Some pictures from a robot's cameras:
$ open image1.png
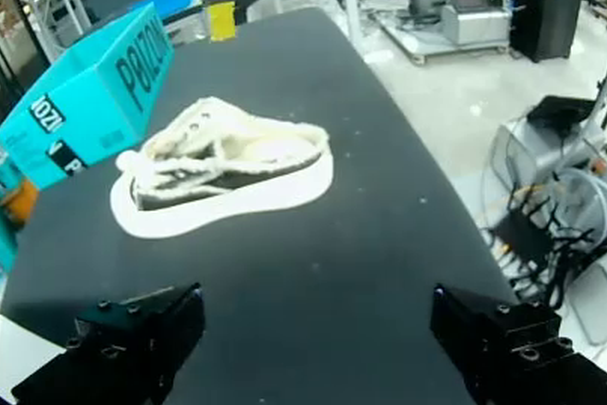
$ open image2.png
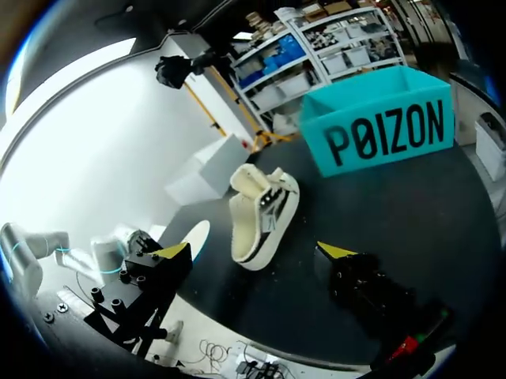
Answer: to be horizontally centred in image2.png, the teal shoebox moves left.
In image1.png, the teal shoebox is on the left.
